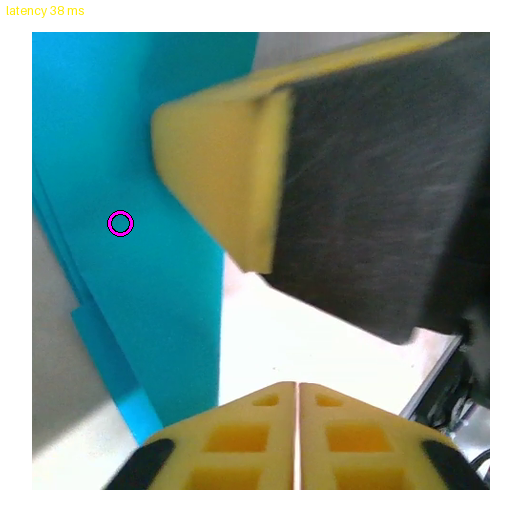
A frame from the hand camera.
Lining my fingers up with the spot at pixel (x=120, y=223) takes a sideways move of 4 cm left.
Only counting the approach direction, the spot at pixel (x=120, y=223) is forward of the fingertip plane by 1 cm.
